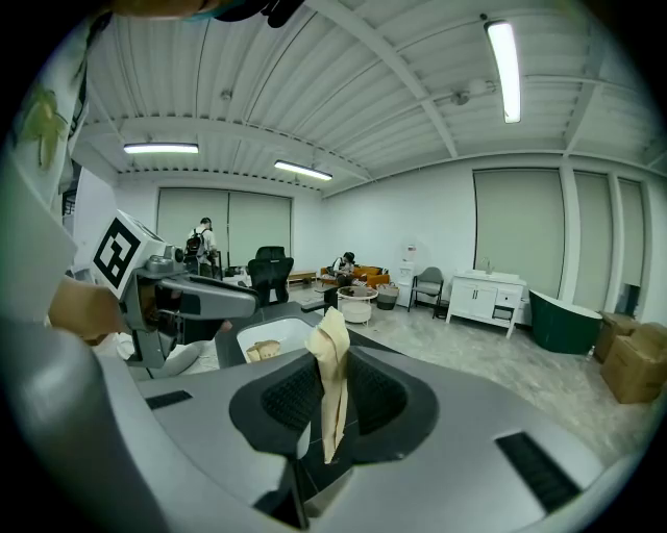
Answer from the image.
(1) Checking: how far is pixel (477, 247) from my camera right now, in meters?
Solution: 2.28 metres.
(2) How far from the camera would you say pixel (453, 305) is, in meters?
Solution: 2.16 metres.
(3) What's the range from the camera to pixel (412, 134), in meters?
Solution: 2.04 metres.
